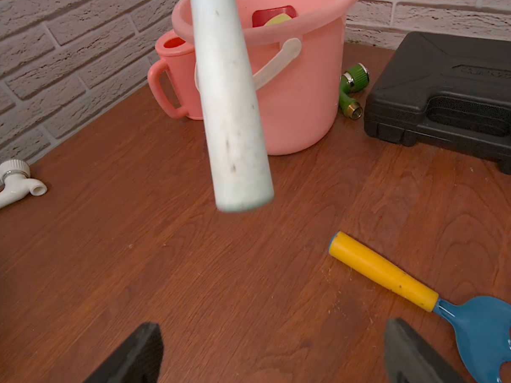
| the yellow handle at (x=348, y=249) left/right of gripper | Right |
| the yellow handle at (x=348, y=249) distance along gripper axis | 16.2 centimetres |
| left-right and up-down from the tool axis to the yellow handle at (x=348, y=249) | Right 7.0 centimetres, down 10.0 centimetres |
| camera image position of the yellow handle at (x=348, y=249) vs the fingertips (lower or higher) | Higher |
